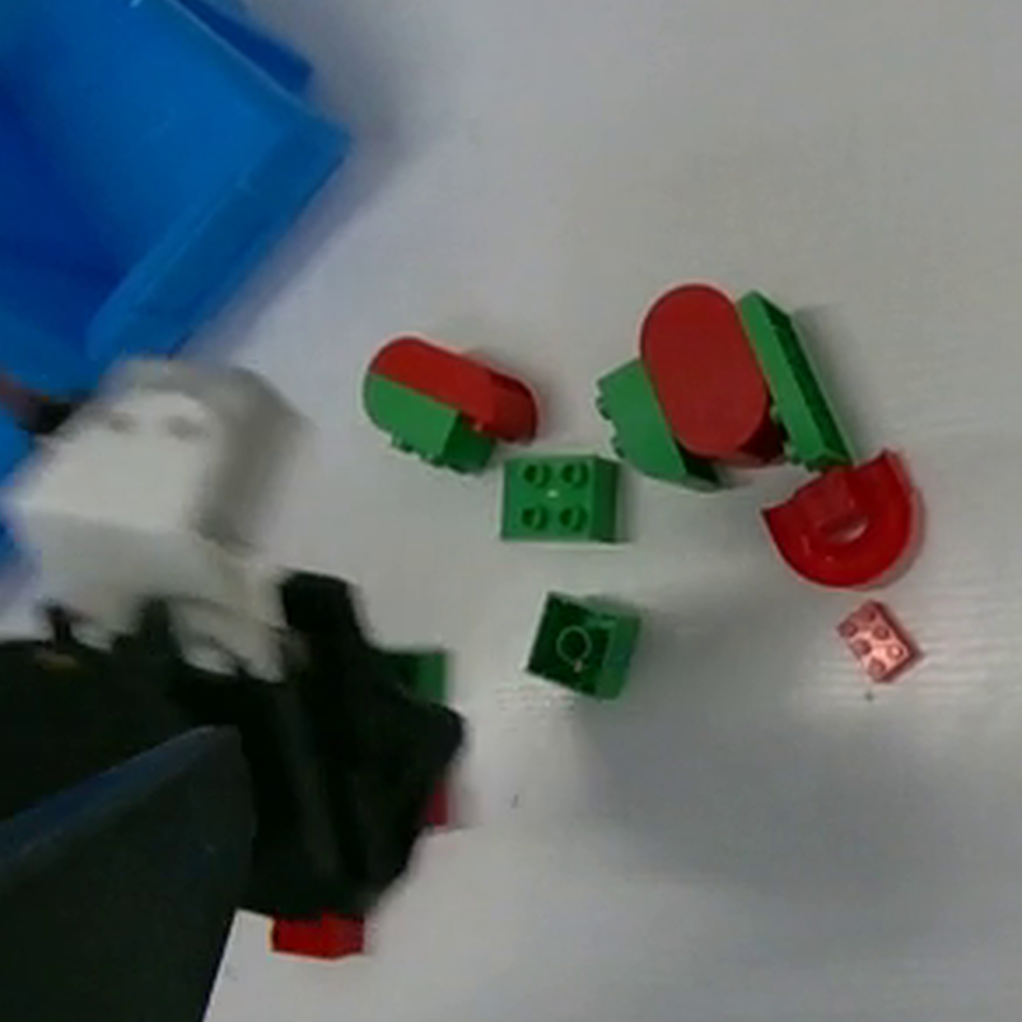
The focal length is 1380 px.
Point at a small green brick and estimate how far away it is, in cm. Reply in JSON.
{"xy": [561, 495], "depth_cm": 51.1}
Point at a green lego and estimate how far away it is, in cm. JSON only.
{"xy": [817, 442], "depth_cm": 45.8}
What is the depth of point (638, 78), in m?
0.53
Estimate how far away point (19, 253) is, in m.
0.58
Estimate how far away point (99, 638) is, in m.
0.33
